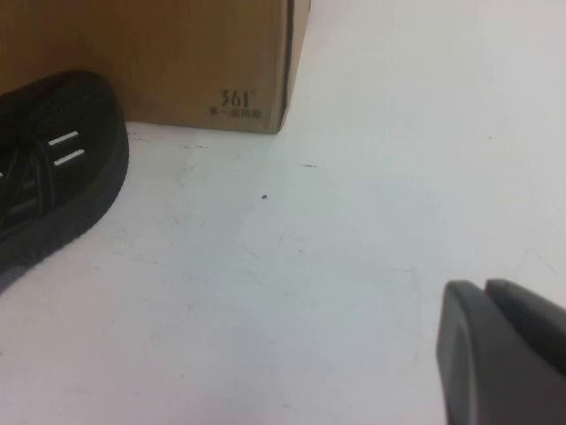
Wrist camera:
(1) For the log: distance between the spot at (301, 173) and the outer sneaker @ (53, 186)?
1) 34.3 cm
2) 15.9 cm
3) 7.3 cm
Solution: 2
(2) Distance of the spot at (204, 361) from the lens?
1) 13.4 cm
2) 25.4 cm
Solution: 2
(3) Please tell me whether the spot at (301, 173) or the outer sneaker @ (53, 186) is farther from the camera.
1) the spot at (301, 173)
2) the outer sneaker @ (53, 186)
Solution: 1
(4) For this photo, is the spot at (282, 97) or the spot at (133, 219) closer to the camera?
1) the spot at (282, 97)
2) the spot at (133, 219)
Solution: 2
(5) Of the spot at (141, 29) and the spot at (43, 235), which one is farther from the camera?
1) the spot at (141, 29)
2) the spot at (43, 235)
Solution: 1
